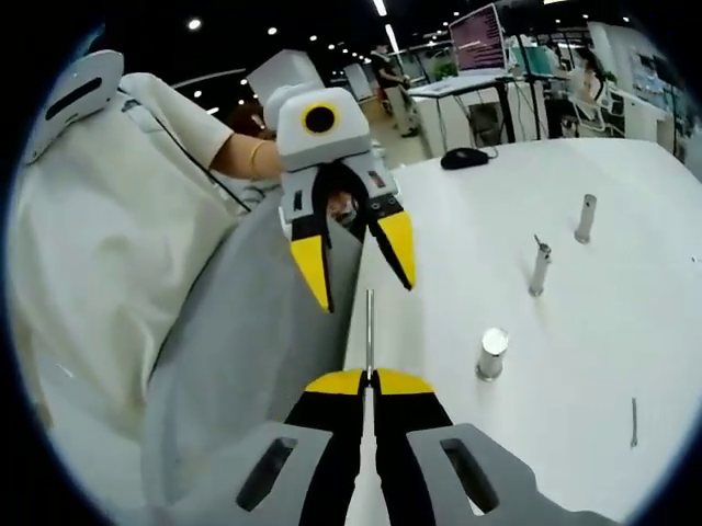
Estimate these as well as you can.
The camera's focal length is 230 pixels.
range to the spot at <428, 156>: 2.37 meters
more distant of the spot at <374, 115> / the spot at <384, 82>: the spot at <374, 115>
straight-line distance the spot at <374, 115> to the spot at <180, 168>: 5.16 meters
the spot at <357, 302> depth estimate: 0.29 meters
estimated 3D distance, the spot at <357, 302> to the spot at <384, 82>: 3.59 meters
camera proximity the spot at <399, 119> vs the spot at <369, 287>: the spot at <369, 287>
